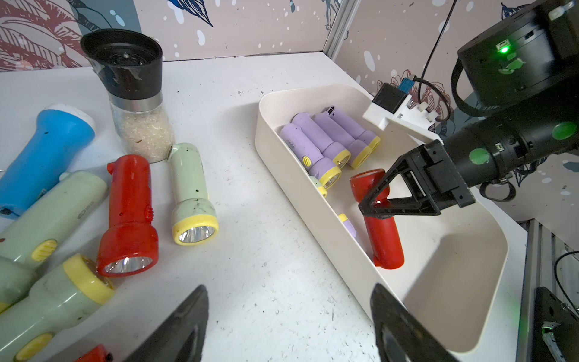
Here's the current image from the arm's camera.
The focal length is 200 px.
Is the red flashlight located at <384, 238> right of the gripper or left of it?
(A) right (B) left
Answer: (A) right
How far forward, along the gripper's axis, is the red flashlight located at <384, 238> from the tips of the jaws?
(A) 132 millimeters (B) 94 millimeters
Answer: (A) 132 millimeters
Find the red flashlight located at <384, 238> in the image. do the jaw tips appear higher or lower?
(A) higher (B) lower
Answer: (B) lower
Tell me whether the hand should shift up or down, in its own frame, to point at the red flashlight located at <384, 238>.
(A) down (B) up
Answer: (A) down
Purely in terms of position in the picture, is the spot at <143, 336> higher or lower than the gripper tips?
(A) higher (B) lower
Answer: (B) lower
